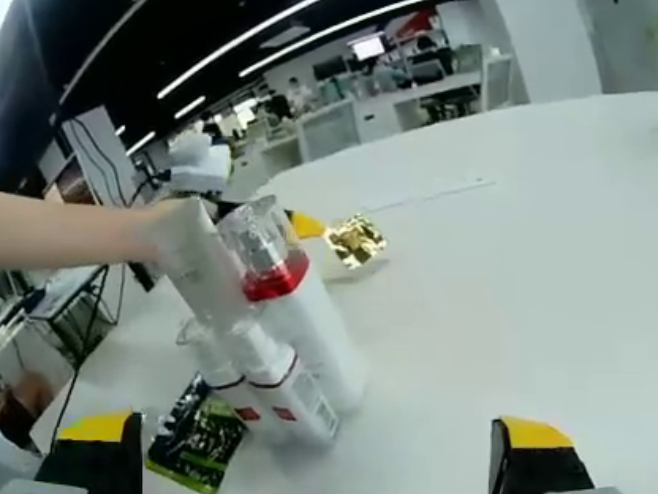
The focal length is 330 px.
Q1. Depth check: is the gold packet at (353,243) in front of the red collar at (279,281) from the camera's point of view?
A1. no

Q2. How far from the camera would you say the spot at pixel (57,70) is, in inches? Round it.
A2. 98 in

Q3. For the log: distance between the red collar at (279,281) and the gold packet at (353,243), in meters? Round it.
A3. 0.23 m

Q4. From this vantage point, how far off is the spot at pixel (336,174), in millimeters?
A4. 895 mm

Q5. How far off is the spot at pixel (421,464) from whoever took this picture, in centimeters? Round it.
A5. 17 cm

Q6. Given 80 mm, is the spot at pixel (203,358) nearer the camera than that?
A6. no

